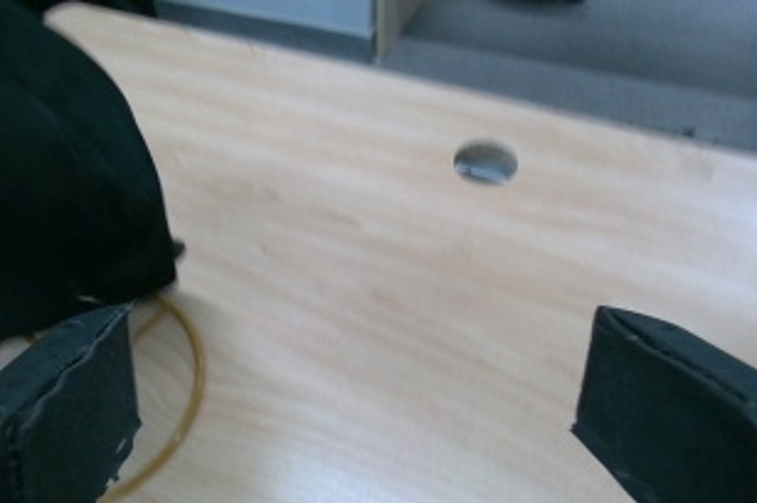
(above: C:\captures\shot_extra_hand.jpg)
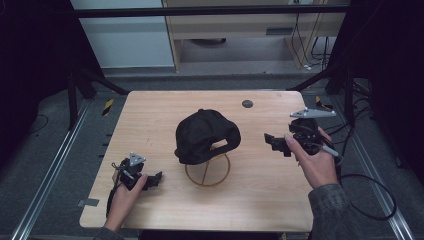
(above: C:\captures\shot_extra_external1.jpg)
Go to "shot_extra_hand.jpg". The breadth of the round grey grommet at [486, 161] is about 5.0 centimetres.
